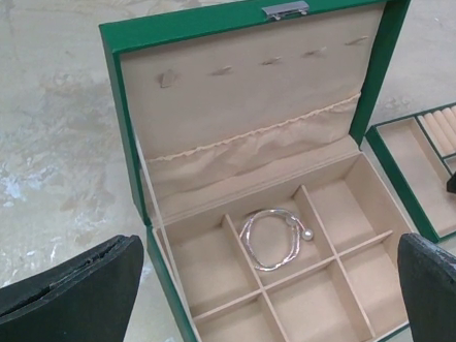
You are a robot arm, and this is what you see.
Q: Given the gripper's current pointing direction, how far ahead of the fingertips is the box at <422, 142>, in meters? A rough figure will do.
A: 0.32 m.
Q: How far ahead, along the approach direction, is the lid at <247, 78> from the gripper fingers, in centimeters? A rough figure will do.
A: 19 cm.
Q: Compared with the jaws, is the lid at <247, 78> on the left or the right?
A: Left.
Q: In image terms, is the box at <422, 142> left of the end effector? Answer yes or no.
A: No.
